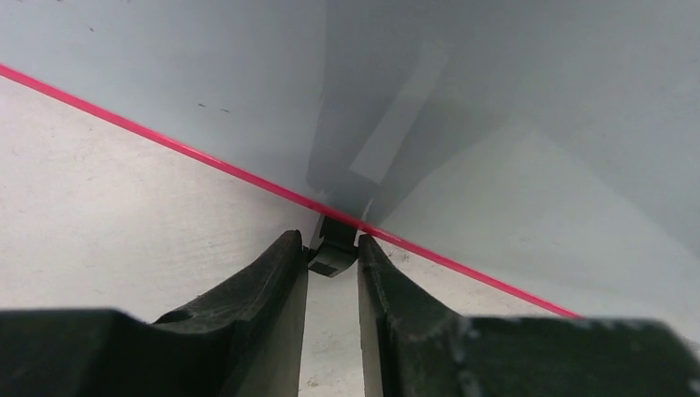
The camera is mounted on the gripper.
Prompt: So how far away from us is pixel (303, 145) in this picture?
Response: 14.8 centimetres

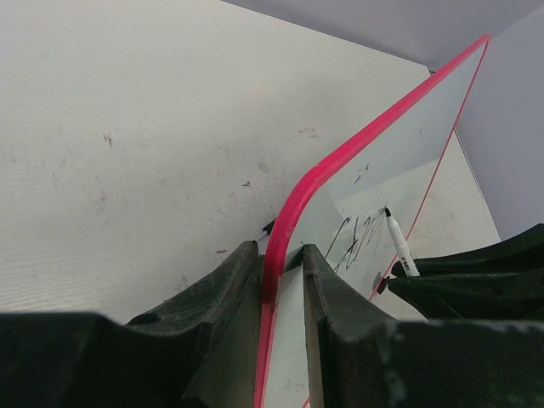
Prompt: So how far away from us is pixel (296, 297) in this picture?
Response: 15.4 centimetres

